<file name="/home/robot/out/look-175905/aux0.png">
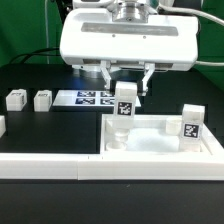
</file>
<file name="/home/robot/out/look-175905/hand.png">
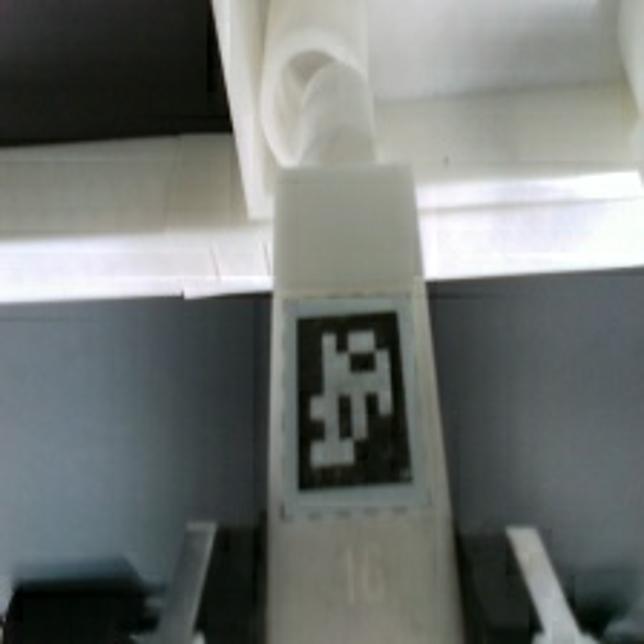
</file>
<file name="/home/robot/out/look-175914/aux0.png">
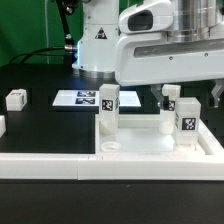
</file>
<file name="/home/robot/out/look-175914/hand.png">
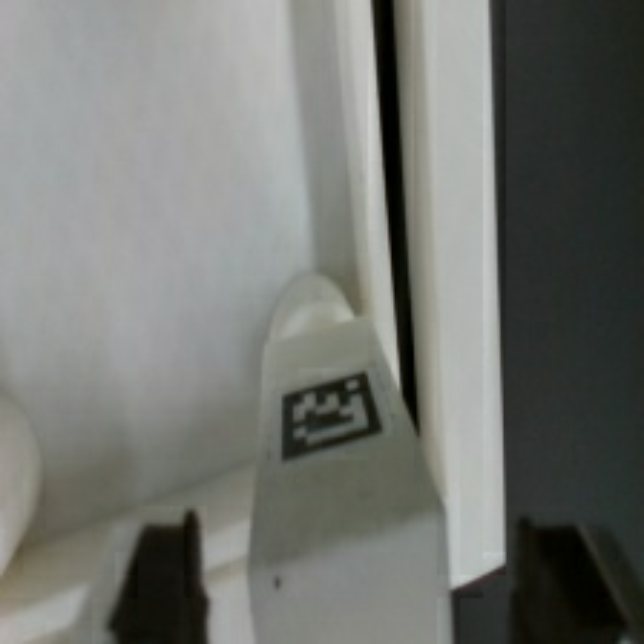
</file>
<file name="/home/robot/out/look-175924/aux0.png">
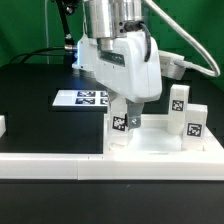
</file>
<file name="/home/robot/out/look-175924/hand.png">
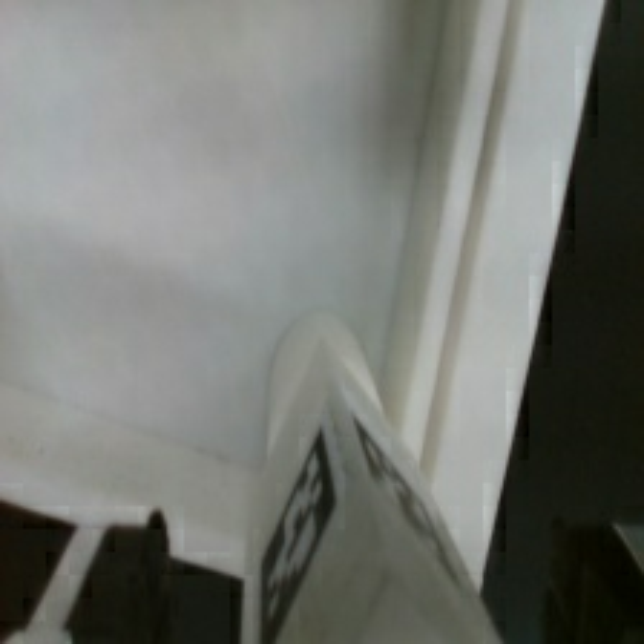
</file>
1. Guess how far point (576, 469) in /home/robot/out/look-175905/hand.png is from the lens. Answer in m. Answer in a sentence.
The distance between the lens and point (576, 469) in /home/robot/out/look-175905/hand.png is 0.30 m.
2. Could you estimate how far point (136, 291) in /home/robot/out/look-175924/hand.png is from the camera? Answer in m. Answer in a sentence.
The distance from the camera to point (136, 291) in /home/robot/out/look-175924/hand.png is 0.14 m.
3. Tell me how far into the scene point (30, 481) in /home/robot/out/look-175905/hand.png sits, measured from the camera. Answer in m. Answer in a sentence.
The distance from the camera to point (30, 481) in /home/robot/out/look-175905/hand.png is 0.33 m.
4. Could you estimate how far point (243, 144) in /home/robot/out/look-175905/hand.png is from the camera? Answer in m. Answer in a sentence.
Measured from the camera, point (243, 144) in /home/robot/out/look-175905/hand.png is 0.15 m away.
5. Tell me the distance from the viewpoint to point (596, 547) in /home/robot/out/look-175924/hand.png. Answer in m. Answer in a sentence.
In camera coordinates, point (596, 547) in /home/robot/out/look-175924/hand.png has a depth of 0.08 m.
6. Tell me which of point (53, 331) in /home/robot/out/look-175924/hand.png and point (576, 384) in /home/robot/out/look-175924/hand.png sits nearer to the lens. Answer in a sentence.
Measured from the camera, the closer of point (53, 331) in /home/robot/out/look-175924/hand.png and point (576, 384) in /home/robot/out/look-175924/hand.png is point (53, 331) in /home/robot/out/look-175924/hand.png.
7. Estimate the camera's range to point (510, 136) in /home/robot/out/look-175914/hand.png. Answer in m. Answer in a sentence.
The distance between the lens and point (510, 136) in /home/robot/out/look-175914/hand.png is 0.17 m.
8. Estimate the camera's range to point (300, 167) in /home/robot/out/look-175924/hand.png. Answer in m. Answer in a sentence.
The camera's distance to point (300, 167) in /home/robot/out/look-175924/hand.png comes out to 0.14 m.
